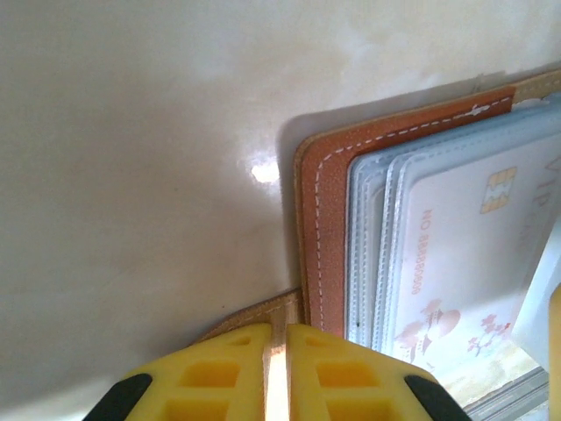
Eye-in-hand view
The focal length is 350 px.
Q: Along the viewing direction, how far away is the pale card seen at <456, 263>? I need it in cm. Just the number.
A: 9.2
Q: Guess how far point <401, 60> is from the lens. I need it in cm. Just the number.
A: 6.9
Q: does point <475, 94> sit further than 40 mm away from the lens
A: Yes.
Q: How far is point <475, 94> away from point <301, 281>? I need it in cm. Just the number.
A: 5.9
